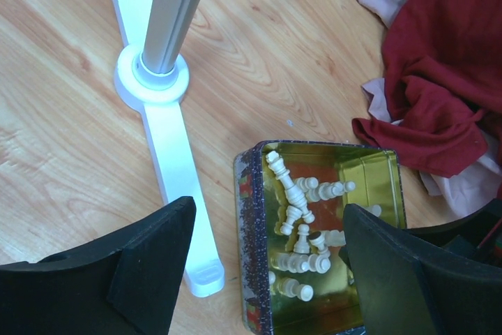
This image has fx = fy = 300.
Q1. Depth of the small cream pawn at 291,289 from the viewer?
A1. Estimated at 0.281 metres.

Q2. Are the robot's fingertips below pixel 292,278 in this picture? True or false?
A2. False.

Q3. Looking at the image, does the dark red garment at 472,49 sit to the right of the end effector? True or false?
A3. True

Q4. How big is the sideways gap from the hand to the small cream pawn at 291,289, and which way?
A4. My estimate is 0.021 metres right.

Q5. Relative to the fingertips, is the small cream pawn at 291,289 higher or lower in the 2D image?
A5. In the 2D image, the small cream pawn at 291,289 appears lower than the fingertips.

